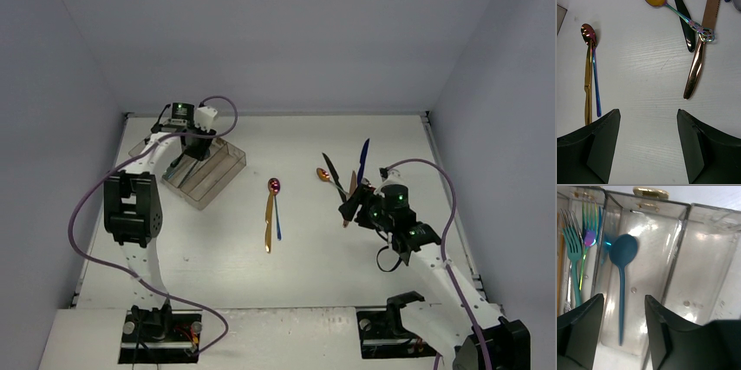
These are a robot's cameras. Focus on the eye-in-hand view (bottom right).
How far must you still advance to be level with the gold spoon bowl at (x=650, y=192) in cm? Just the number. 8.6
Estimate how much forward motion is left before the fingertips come level with the iridescent fork at (x=589, y=236). Report lengths in cm. Just the number. 10.3
How far should the hand move laterally to line up with the teal fork at (x=573, y=251) in cm? Just the number. Positive means right. -7.9
